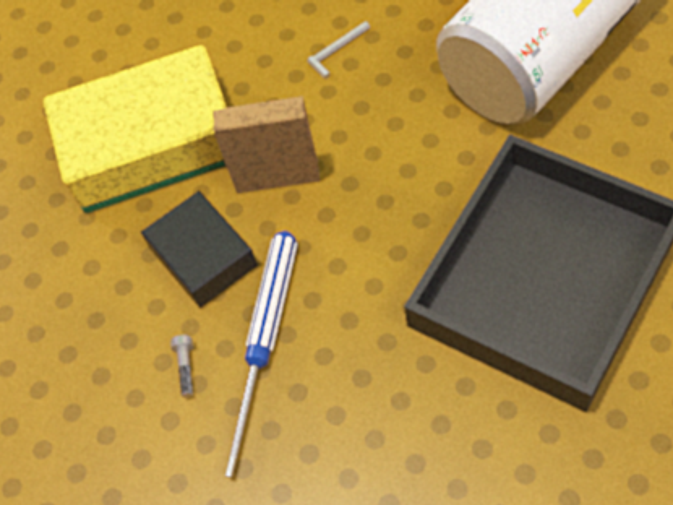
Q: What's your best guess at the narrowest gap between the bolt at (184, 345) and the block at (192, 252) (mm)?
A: Approximately 18 mm.
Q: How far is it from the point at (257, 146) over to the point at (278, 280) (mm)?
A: Approximately 69 mm.
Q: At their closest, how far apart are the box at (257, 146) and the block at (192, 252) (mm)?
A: Approximately 18 mm.
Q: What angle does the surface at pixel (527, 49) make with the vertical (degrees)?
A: Approximately 53 degrees.
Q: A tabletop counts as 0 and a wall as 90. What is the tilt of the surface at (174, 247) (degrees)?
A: Approximately 0 degrees.
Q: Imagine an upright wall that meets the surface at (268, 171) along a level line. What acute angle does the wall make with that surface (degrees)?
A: Approximately 0 degrees.
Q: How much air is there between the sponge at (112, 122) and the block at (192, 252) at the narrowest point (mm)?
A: Approximately 22 mm.
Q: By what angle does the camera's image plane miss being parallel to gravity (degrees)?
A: Approximately 60 degrees.
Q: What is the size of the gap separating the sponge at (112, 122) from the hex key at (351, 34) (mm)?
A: Approximately 54 mm.
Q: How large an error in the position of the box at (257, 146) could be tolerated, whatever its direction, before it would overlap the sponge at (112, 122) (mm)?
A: Approximately 6 mm.
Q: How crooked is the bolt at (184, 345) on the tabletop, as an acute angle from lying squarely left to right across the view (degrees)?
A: Approximately 81 degrees.
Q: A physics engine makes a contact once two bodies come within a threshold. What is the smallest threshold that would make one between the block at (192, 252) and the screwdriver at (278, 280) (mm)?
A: Approximately 6 mm.
